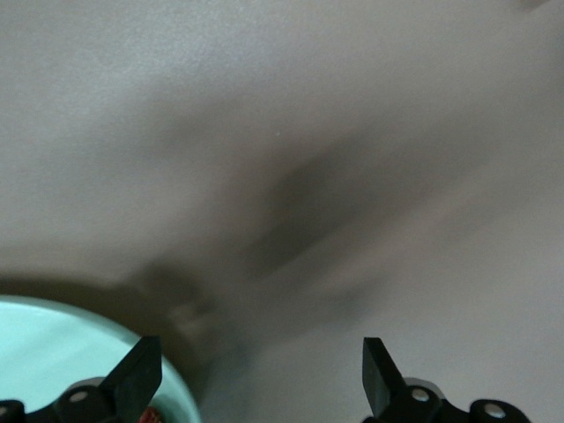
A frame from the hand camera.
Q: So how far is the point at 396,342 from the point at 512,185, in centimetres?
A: 12.1 cm
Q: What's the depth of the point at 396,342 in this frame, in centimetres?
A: 22.5 cm
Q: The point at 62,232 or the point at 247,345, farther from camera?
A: The point at 247,345
